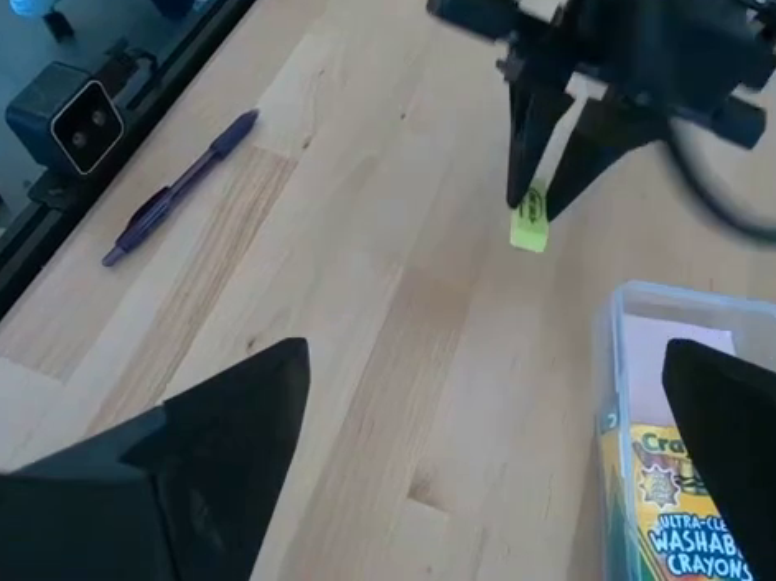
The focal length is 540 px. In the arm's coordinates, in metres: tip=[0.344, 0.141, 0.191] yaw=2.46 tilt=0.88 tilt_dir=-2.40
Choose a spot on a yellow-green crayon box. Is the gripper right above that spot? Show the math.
Yellow-green crayon box: pixel (674, 501)
Where the gripper would land: (372, 499)
Gap right in the picture ≈ 0.151 m
Gap up in the picture ≈ -0.002 m
Picture right, in the arm's axes = (cos(yaw), sin(yaw)) = (cos(2.46), sin(2.46)) = (-0.777, 0.630)
Picture up, in the arm's axes = (-sin(yaw), cos(yaw)) = (-0.630, -0.777)
Move = gap right · picture right + gap up · picture up = 0.151 · (-0.777, 0.630) + (-0.002) · (-0.630, -0.777) = (-0.116, 0.097) m
Goal = tip + move = (0.344, 0.141) + (-0.116, 0.097) = (0.228, 0.238) m
Length of the move = √((-0.116)² + 0.097²) = 0.151 m
Lined up (within 0.02 m)? 0.151 ≥ 0.02, so no
